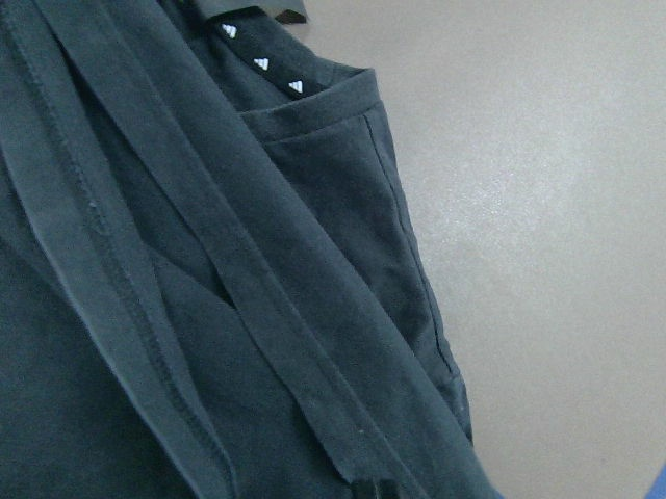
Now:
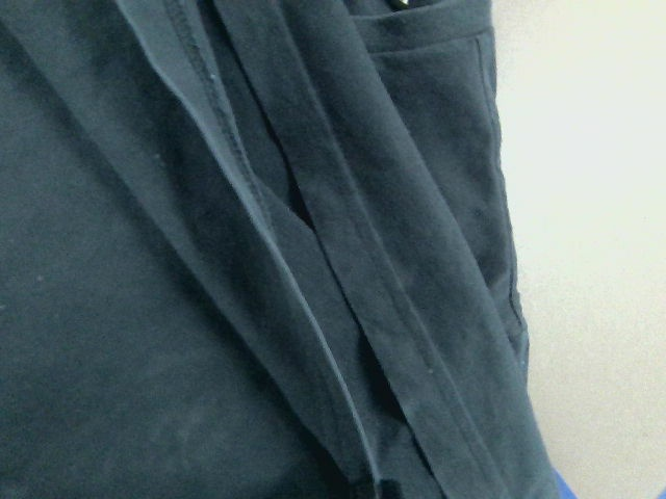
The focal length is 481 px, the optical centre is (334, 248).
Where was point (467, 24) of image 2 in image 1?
[354, 104]
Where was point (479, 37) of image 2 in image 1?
[367, 114]
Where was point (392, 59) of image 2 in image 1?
[292, 144]
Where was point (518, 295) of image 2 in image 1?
[447, 343]
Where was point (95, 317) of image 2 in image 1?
[35, 426]
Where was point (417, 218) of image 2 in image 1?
[328, 288]
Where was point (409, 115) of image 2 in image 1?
[315, 192]
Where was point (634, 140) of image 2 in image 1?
[540, 178]
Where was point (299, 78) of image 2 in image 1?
[203, 177]
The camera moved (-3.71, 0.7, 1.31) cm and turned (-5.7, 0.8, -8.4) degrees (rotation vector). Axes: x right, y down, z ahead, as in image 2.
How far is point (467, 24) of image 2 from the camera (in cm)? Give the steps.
In image 1: (354, 104)
Lens distortion: small
With the camera's turn undone = (354, 104) rotated by (5.7, -0.8, 8.4) degrees = (373, 55)
Disparity in x = 373 - 467 = -94 px
Pixels from centre = 373 - 334 = 39 px
Depth = (focal length * move right - pixels from centre * move ahead) / disparity = (481 * (-3.71) - 39 * 1.31) / (-94) = (-1784.51 - 51.09) / (-94) = -1835.6 / (-94) = 19.5 cm
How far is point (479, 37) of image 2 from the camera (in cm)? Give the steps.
In image 1: (367, 114)
Lens distortion: small
With the camera's turn undone = (367, 114) rotated by (5.7, -0.8, 8.4) degrees = (385, 67)
Disparity in x = 385 - 479 = -94 px
Pixels from centre = 385 - 334 = 51 px
Depth = (focal length * move right - pixels from centre * move ahead) / disparity = (481 * (-3.71) - 51 * 1.31) / (-94) = (-1784.51 - 66.81) / (-94) = -1851.32 / (-94) = 19.7 cm
